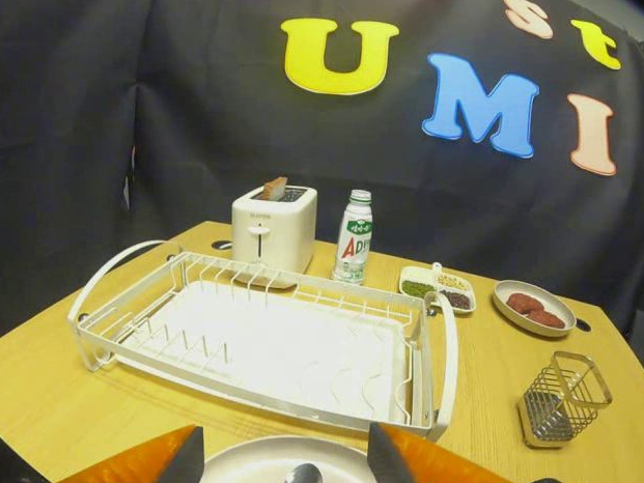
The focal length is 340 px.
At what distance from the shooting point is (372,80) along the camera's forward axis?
834 mm

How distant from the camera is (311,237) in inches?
26.44

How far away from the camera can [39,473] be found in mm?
150

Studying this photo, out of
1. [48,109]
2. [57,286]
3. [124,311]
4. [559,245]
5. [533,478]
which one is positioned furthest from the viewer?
[559,245]

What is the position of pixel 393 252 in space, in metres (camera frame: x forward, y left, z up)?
(0.972, -0.207, -0.032)

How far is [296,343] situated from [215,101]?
0.81 m

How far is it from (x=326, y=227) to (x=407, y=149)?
34.2cm

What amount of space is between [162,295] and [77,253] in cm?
50.8

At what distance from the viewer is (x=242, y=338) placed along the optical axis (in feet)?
1.40

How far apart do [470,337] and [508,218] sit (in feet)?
1.80

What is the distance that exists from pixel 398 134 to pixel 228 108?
1.540 ft

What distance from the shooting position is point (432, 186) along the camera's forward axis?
0.90 m

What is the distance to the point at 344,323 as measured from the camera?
49.1cm

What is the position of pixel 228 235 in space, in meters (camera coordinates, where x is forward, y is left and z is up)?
(0.837, 0.233, 0.021)

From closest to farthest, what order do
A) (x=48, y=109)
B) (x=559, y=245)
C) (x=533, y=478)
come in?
(x=533, y=478)
(x=48, y=109)
(x=559, y=245)

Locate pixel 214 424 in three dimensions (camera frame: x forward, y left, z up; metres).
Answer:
(0.276, 0.105, -0.204)

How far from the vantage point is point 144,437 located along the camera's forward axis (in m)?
0.24

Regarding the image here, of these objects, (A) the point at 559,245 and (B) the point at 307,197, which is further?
(A) the point at 559,245

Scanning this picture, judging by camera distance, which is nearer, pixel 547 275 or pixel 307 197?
pixel 307 197

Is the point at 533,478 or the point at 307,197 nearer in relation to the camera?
the point at 533,478

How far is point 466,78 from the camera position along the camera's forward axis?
2.611 feet

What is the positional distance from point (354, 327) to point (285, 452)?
0.26 m

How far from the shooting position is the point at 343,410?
12.38 inches
